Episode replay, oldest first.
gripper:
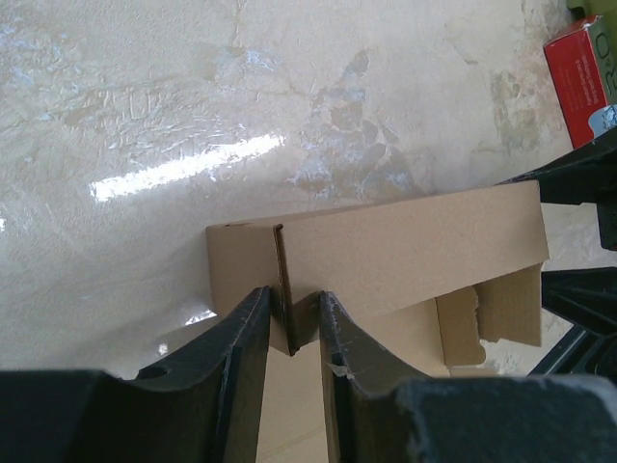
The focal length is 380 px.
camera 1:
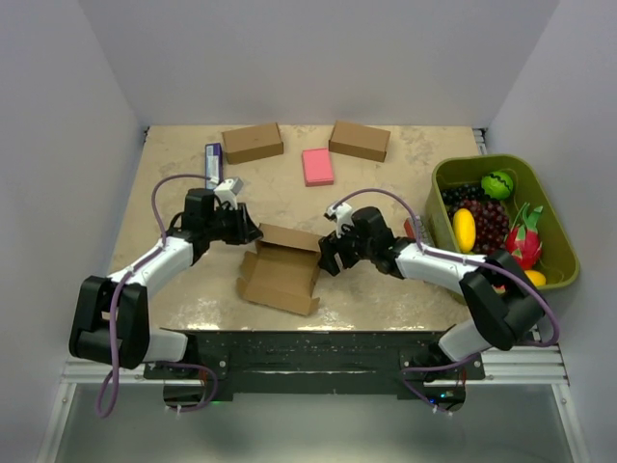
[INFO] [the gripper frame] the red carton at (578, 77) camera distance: 0.39 metres
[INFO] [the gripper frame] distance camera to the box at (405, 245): 0.17 metres
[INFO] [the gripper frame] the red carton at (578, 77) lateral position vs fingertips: Right: 0.29 metres
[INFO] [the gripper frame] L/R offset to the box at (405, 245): Right: 0.05 metres
